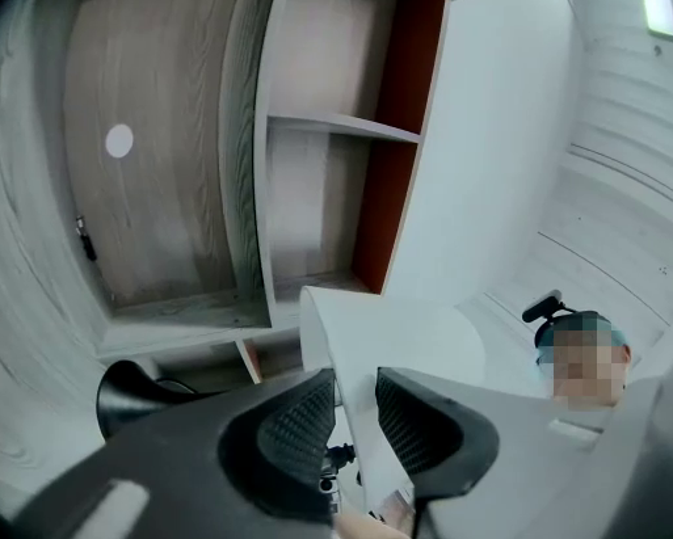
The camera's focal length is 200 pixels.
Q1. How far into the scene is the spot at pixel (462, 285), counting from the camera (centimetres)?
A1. About 91.5 centimetres.

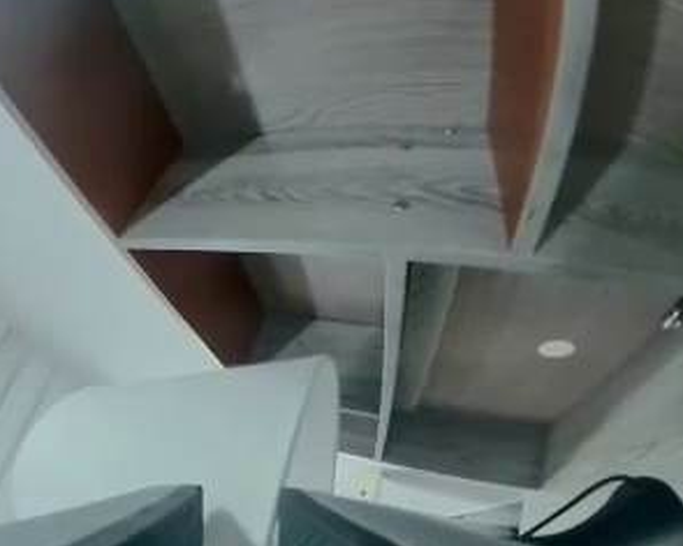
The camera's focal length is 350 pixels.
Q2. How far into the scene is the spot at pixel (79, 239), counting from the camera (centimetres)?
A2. About 52.6 centimetres.

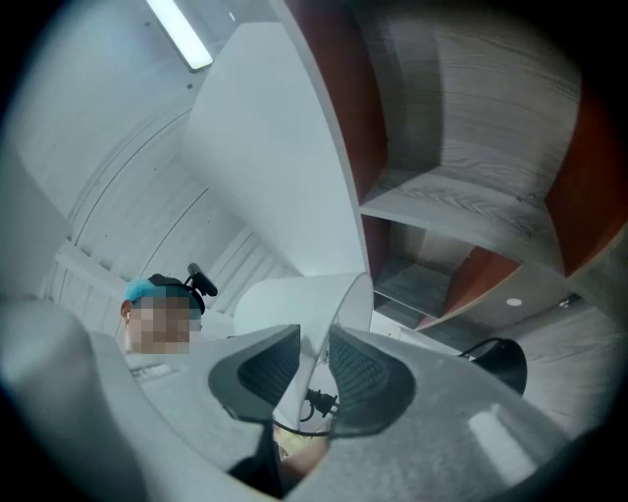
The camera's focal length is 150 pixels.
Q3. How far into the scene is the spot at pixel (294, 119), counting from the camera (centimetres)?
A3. About 26.9 centimetres.

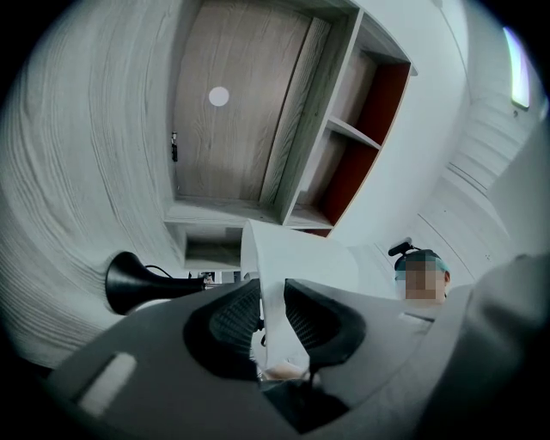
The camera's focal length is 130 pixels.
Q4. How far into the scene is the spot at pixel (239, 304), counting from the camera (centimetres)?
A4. About 7.9 centimetres.

